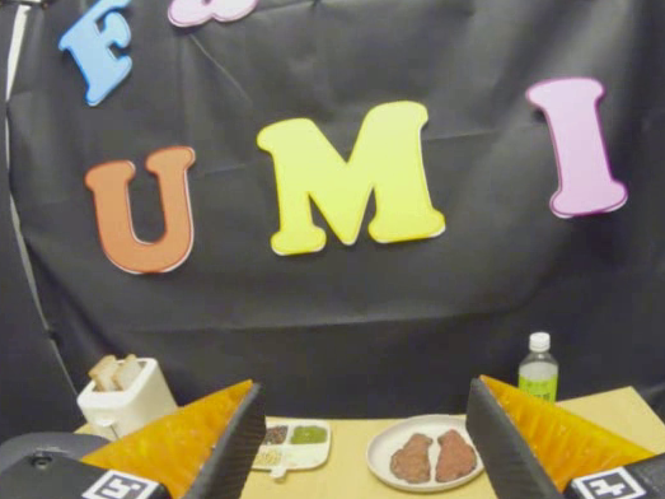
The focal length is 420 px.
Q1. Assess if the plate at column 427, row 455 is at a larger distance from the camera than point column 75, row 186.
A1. No

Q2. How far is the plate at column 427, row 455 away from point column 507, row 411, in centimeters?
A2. Roughly 56.3 centimeters in a straight line.

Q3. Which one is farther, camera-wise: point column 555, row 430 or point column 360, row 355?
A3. Looks like point column 360, row 355.

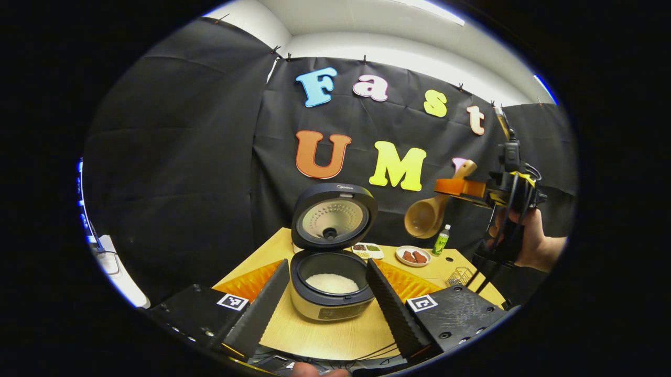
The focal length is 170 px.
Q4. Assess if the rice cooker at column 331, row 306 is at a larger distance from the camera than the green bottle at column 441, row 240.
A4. No

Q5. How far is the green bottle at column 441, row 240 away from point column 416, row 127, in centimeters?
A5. Roughly 72.5 centimeters in a straight line.

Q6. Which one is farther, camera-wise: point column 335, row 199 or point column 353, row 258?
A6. Looks like point column 353, row 258.

